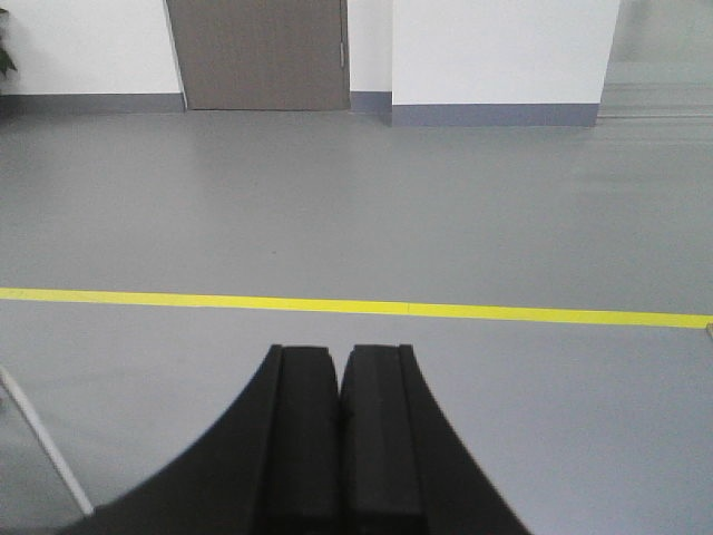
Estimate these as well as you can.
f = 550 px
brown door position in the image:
<262, 52>
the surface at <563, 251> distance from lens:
173 centimeters
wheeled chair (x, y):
no wheeled chair in view
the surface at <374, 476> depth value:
9 centimeters
